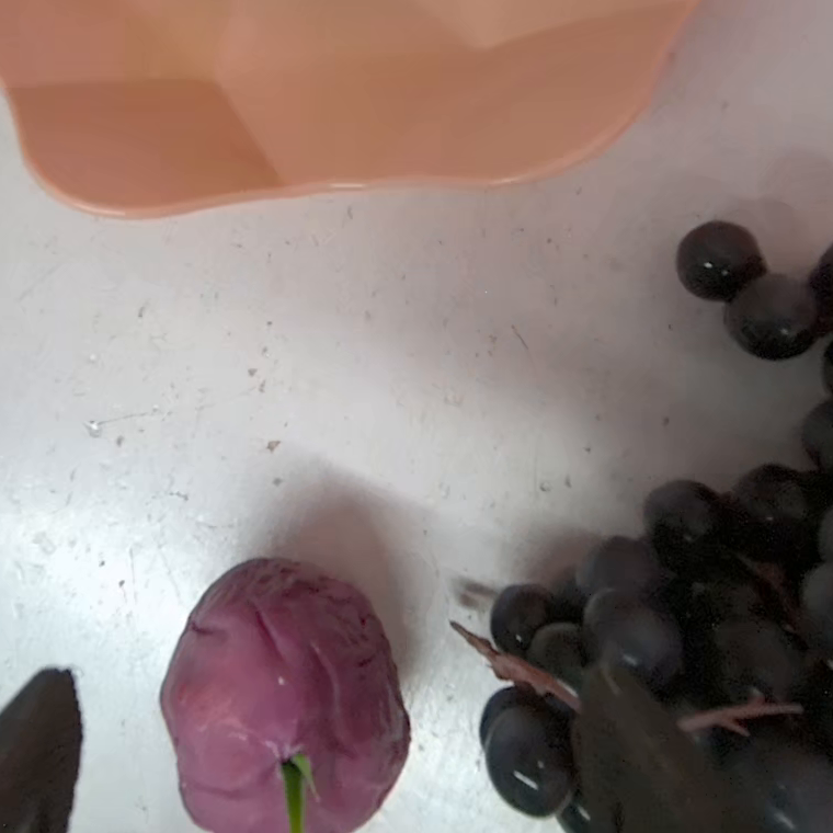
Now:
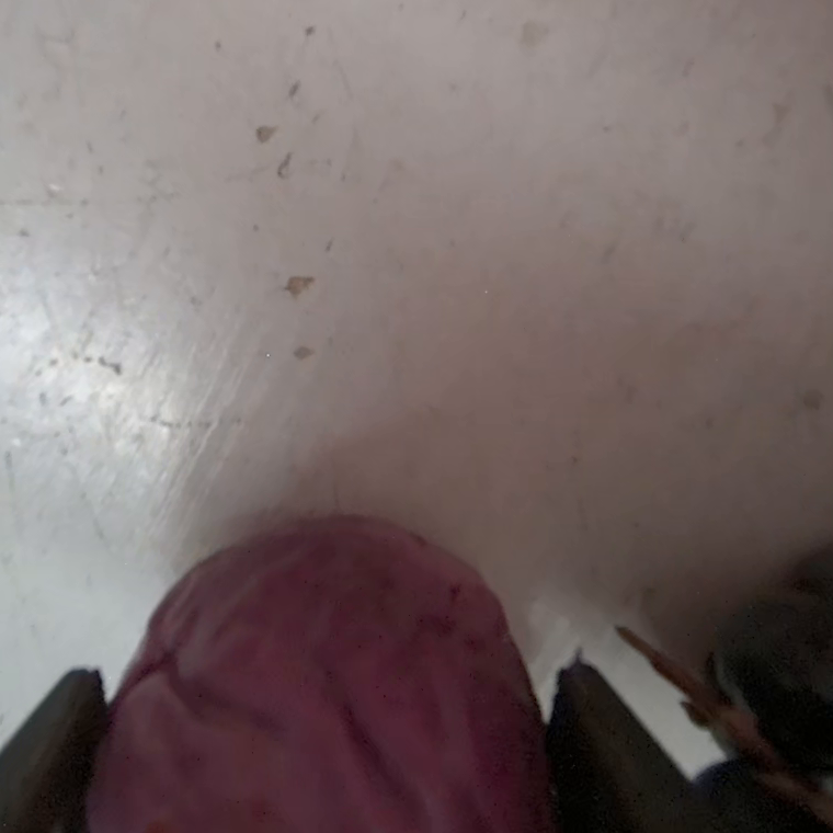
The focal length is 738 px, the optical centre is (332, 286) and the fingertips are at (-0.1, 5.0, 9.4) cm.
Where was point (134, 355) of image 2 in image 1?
[194, 489]
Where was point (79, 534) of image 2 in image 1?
[166, 596]
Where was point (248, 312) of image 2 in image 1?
[249, 462]
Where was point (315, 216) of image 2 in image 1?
[279, 410]
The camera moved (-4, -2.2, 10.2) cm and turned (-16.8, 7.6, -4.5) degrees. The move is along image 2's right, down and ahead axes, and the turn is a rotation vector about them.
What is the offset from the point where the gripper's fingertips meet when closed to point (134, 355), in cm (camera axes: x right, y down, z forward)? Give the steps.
Same point in image 1: (194, 489)
Lens distortion: small, but non-square pixels can throw off triangulation
Estimated depth ~ 10.9 cm
Right of the camera = (x - centre x) * depth / focal length = (134 - 332) * 10.9 / 738 = -2.9 cm
Down from the camera = (y - centre y) * depth / focal length = (355 - 286) * 10.9 / 738 = 1.0 cm
Offset = (right, down, depth) - fingertips = (-2.9, 1.0, 10.9) - (-0.1, 5.0, 9.4) = (-2.8, -4.0, 1.5) cm
If I closed now, would that point be between the fingertips? no
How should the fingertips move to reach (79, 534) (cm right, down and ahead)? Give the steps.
Same point in image 1: (166, 596)
Lens distortion: small, but non-square pixels can throw off triangulation
Estimated depth ~ 11.7 cm
Right of the camera ~ -4.0 cm
Down from the camera ~ 3.7 cm
Offset = (right, down, depth) - fingertips = (-4.0, 3.7, 11.7) - (-0.1, 5.0, 9.4) = (-3.9, -1.3, 2.3) cm
If I closed now, would that point be between the fingertips? no
